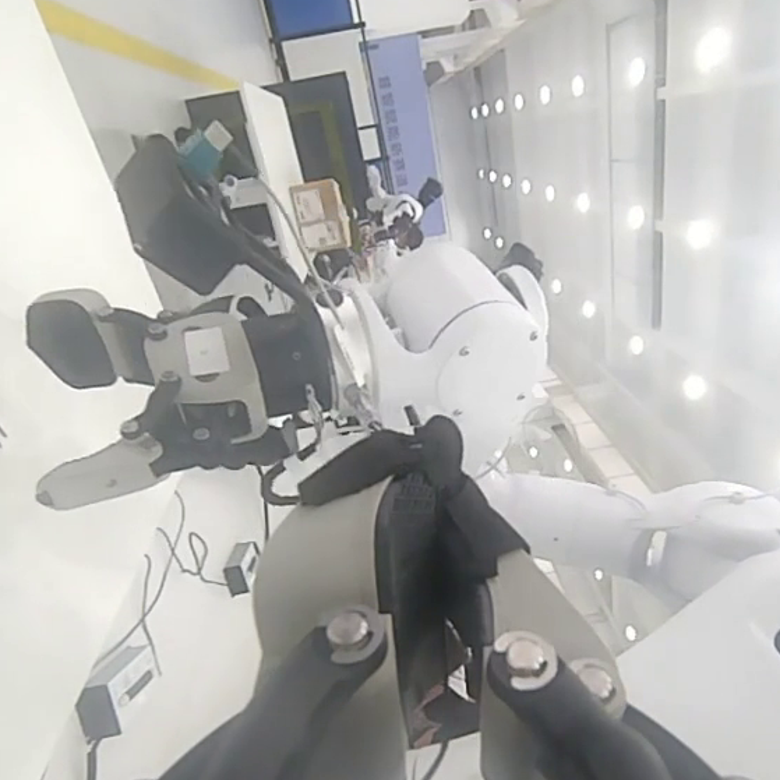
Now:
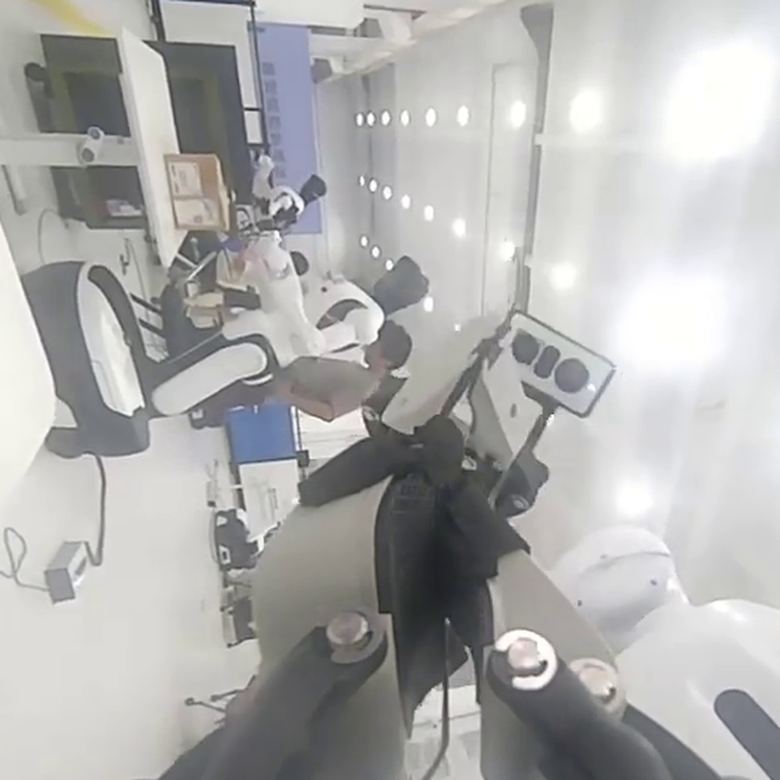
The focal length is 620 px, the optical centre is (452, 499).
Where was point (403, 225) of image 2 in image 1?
[525, 210]
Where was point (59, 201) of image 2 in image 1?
hidden
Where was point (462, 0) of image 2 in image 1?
out of view
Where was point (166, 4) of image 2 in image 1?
[288, 46]
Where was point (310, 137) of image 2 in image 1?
[428, 140]
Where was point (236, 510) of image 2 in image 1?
hidden
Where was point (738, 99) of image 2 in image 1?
out of view
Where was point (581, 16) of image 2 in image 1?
out of view
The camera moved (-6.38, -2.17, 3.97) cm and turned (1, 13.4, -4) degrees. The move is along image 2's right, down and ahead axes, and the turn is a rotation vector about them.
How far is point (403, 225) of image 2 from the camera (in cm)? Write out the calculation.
Same point in image 1: (525, 210)
Lens distortion: small
With the camera's turn undone = (525, 210) rotated by (-1, -13.4, 4) degrees = (399, 225)
Parallax in x = 399 − 403 = -4 px, too small to triangulate
Depth ≈ 668.5 cm
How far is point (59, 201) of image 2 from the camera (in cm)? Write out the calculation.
Same point in image 1: hidden, so can't triangulate
Depth ≈ 277.2 cm
